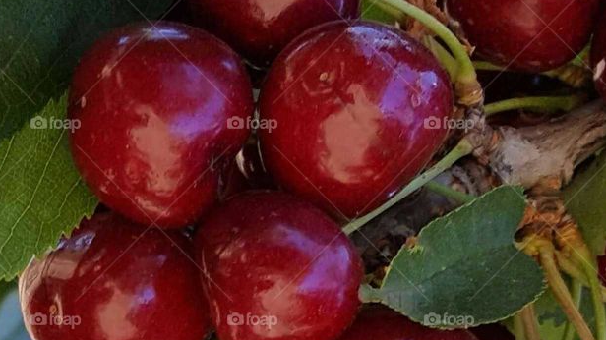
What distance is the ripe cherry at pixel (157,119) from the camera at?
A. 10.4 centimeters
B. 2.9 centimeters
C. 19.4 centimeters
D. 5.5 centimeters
C. 19.4 centimeters
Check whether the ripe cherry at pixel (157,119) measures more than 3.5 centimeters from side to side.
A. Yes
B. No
B. No
